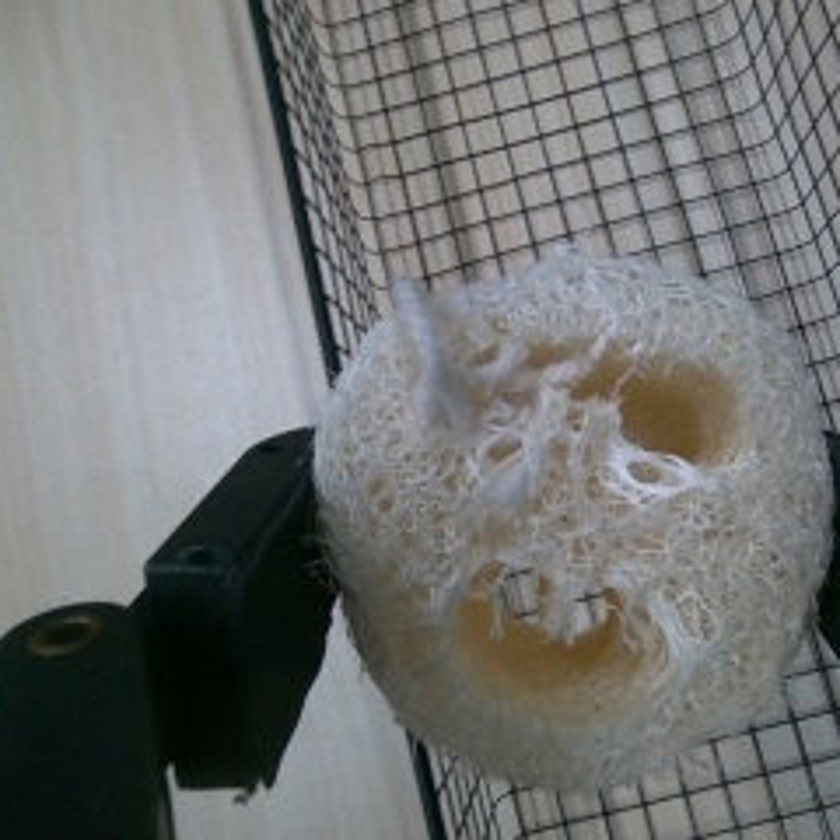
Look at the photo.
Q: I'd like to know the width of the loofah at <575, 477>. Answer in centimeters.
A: 5.4
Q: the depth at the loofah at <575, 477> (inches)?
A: 3.1
